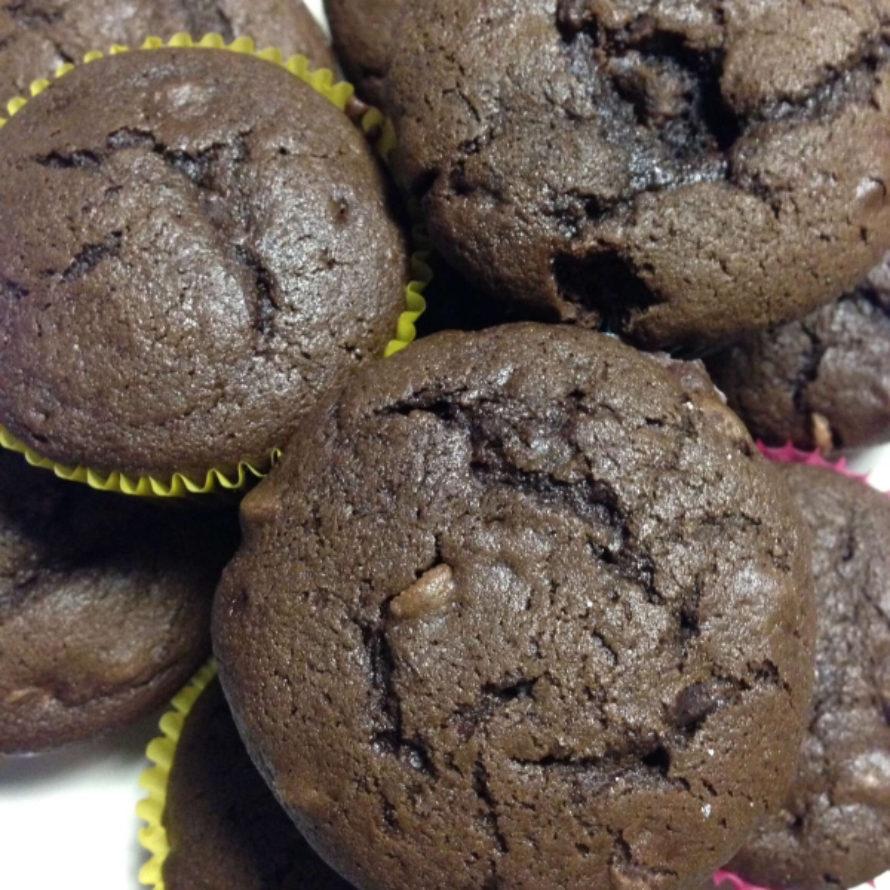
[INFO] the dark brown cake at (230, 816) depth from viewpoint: 17 centimetres
